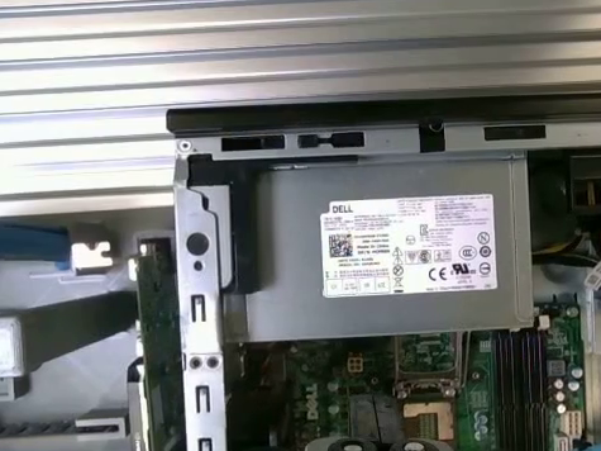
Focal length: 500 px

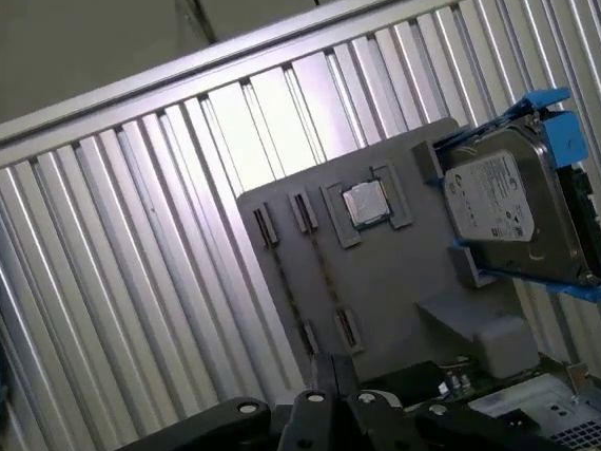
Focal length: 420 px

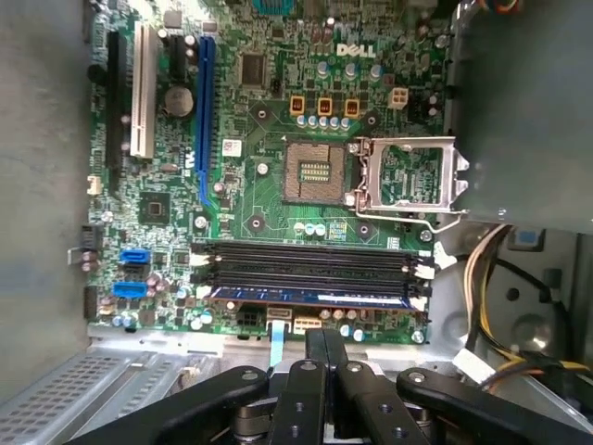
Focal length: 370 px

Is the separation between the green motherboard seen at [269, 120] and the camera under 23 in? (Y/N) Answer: Y
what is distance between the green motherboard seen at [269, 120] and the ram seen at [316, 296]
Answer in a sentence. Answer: The distance separating the green motherboard seen at [269, 120] and the ram seen at [316, 296] is roughly 4.8 in.
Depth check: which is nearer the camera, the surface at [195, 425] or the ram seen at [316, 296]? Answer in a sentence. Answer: In the comparison between the surface at [195, 425] and the ram seen at [316, 296], the closer to the camera is the surface at [195, 425].
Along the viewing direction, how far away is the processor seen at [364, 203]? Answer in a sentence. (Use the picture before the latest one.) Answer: Measured from the camera, the processor seen at [364, 203] is 13.9 in away.
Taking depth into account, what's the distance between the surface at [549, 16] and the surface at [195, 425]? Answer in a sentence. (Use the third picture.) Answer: The surface at [549, 16] and the surface at [195, 425] are 8.1 in apart.
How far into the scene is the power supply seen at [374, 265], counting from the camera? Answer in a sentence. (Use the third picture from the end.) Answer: Along the camera's viewing axis, the power supply seen at [374, 265] is 8.7 in out.
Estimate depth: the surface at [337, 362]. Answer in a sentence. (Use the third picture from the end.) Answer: Seen from the camera, the surface at [337, 362] lies at a depth of 14.1 in.
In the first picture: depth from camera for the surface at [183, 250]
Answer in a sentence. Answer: The surface at [183, 250] has a depth from the camera of 8.3 in.
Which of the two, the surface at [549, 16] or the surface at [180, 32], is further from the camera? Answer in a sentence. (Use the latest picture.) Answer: Looking at the surface at [549, 16] and the surface at [180, 32], the one further back is the surface at [180, 32].
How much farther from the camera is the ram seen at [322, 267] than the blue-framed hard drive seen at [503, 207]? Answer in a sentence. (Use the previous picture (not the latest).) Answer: The distance from the camera to the ram seen at [322, 267] exceeds that to the blue-framed hard drive seen at [503, 207] by 3.5 in.
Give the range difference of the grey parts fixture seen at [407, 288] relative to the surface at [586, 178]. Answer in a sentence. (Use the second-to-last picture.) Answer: Relative to the camera, the grey parts fixture seen at [407, 288] is deeper than the surface at [586, 178] by 5.6 in.
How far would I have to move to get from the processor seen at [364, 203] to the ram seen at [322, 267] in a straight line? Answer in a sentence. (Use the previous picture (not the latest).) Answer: The estimated distance from the ram seen at [322, 267] to the processor seen at [364, 203] is 2.6 in.
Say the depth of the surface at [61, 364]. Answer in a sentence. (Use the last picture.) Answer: The camera sees the surface at [61, 364] at a depth of 9.4 in.
